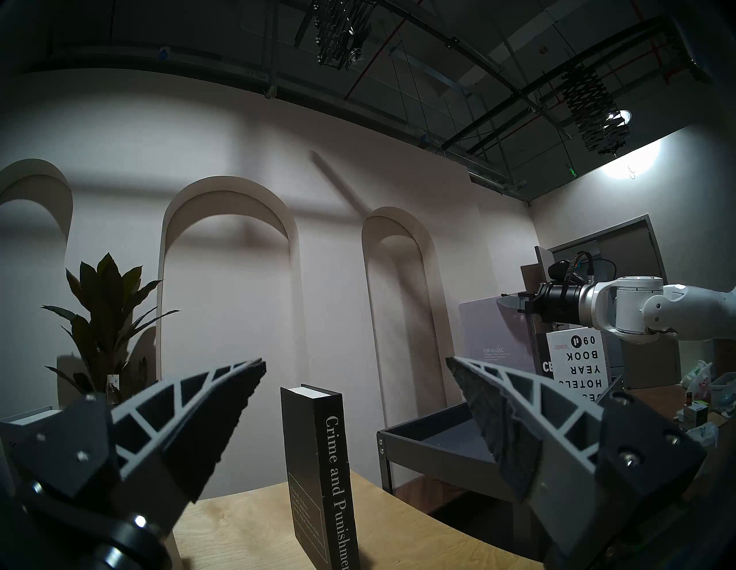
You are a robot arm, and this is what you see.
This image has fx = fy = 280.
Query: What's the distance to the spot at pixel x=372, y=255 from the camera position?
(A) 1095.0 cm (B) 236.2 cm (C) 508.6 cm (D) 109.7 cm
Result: B
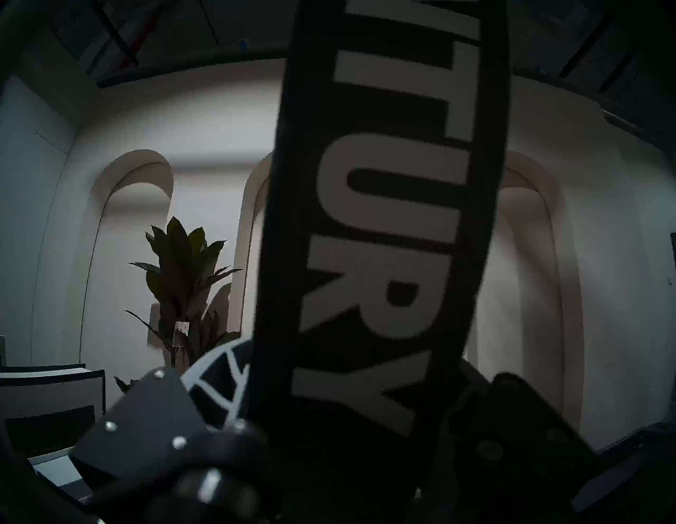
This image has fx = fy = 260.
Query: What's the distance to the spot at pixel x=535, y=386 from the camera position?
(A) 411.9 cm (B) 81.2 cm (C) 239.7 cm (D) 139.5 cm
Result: D
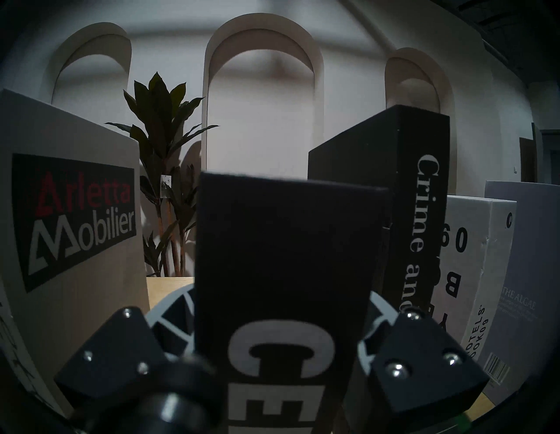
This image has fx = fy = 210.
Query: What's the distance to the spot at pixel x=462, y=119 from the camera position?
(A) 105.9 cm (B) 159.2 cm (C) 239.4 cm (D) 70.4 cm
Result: B
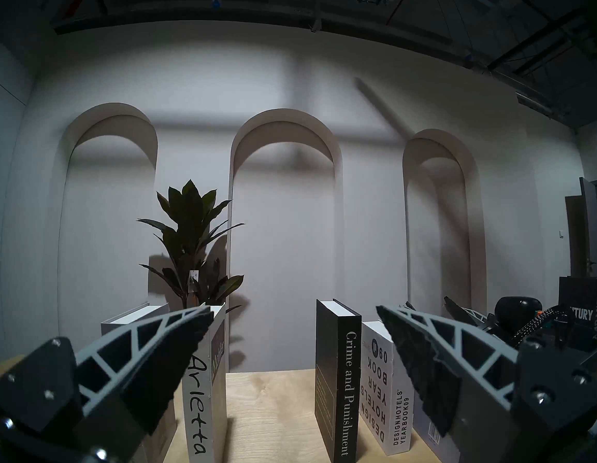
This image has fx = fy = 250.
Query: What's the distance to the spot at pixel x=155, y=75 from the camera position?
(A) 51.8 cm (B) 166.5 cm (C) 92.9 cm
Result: B
